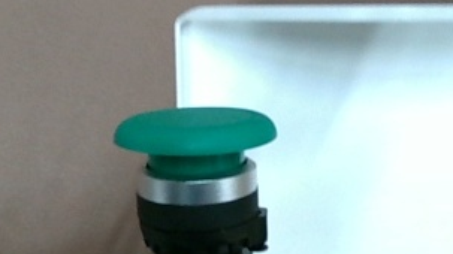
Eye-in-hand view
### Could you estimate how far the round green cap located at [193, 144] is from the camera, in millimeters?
That's 122 millimeters.

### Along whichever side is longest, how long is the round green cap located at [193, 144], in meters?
It measures roughly 0.032 meters.

